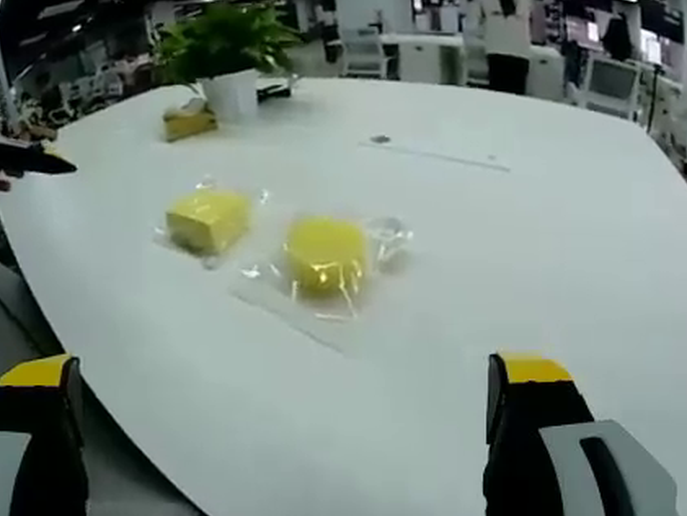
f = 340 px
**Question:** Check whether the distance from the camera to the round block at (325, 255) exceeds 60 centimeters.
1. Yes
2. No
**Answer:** 2

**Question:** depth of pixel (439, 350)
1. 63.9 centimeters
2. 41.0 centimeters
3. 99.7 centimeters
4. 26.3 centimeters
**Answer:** 4

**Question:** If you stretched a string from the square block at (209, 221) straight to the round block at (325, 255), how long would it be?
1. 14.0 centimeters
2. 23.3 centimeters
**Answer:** 1

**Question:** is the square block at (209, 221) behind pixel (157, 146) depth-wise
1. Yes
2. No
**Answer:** 2

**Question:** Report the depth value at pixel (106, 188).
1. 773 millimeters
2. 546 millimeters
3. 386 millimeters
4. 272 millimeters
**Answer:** 2

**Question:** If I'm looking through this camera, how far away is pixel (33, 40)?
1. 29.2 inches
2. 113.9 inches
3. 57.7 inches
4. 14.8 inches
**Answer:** 2

